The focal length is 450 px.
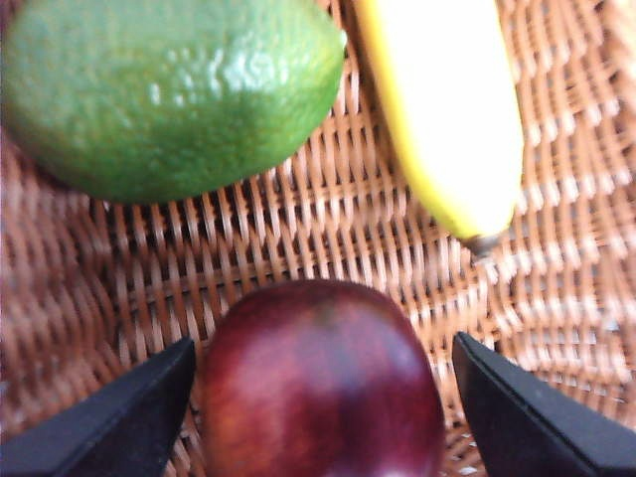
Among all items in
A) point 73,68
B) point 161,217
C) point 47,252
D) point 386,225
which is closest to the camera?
point 73,68

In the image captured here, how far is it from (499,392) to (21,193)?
0.395 feet

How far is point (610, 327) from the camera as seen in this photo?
14.2 centimetres

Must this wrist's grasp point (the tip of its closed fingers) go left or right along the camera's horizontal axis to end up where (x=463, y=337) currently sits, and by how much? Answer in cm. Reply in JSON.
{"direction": "right", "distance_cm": 3.5}

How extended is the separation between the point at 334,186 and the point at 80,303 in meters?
0.09

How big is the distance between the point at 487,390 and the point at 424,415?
1.5cm

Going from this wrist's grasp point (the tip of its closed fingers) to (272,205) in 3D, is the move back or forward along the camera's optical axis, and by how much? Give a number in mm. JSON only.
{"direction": "forward", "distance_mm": 30}

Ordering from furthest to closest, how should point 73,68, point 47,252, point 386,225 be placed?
point 386,225 > point 47,252 > point 73,68

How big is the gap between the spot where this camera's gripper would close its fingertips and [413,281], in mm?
55

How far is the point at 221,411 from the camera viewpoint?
99mm

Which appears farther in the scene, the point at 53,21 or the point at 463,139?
the point at 463,139

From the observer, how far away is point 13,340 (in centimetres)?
10.2

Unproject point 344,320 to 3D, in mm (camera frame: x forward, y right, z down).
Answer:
(101, 4, 18)

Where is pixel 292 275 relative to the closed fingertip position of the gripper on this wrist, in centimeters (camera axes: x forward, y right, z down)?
(3.2, -1.2, -1.7)

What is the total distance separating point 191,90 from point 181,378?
6.8cm

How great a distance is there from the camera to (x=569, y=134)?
0.14m

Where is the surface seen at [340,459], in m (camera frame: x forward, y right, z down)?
(0.091, 0.003, 0.044)

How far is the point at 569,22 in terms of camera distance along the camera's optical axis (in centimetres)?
13.7

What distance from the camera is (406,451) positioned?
0.310 ft

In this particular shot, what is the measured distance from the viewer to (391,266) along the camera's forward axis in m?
0.17

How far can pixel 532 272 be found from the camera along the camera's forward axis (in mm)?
158

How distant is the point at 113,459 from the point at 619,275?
0.466 ft

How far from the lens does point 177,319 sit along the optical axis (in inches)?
5.68

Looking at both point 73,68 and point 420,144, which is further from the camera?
point 420,144

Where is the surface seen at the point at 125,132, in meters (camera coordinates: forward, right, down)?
(0.096, -0.042, -0.023)

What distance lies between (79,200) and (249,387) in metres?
0.08
